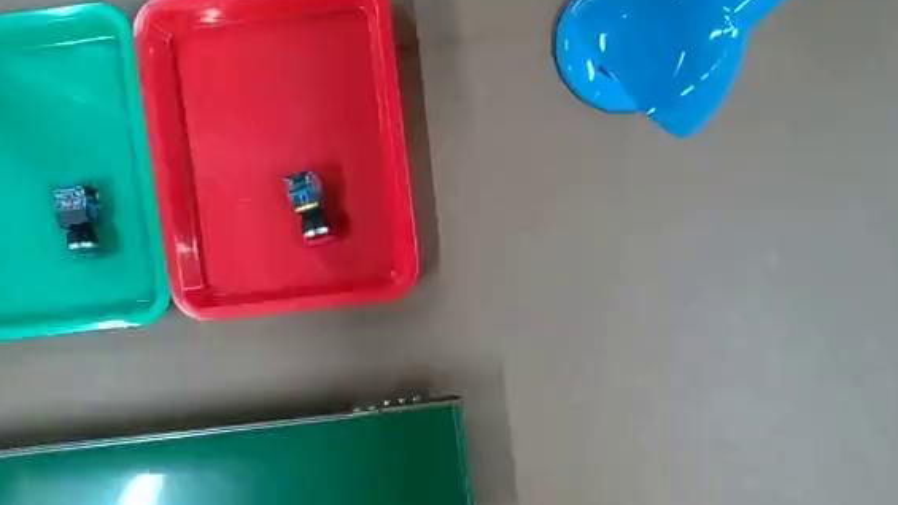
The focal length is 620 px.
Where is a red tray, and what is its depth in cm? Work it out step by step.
Location: (272, 77)
Endpoints: (154, 160), (402, 132)
Apparent size = sqrt((402 - 154)**2 + (160 - 132)**2) = 250 px
True size ~ 25.9 cm
Distance = focal length * true size / apparent size = 620 * 25.9 / 250 = 64.2 cm
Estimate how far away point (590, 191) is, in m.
0.65
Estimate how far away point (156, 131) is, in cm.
63.2
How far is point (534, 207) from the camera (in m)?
0.66
